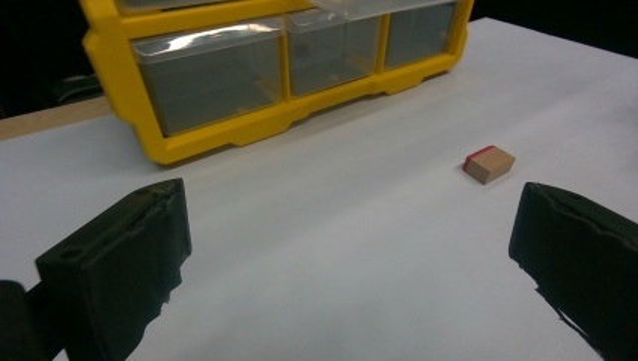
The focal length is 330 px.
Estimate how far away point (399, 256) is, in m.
0.22
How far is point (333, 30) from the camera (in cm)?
30.8
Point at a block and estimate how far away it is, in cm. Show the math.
Position in the image: (488, 163)
Endpoints: (468, 174), (508, 154)
Apparent span = sqrt((508 - 468)^2 + (174 - 154)^2) = 45 px
True span: about 4.0 cm
Distance from the camera = focal length * true span / apparent span = 330 * 4.0 / 45 = 29.3 cm
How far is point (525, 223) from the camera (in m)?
0.08
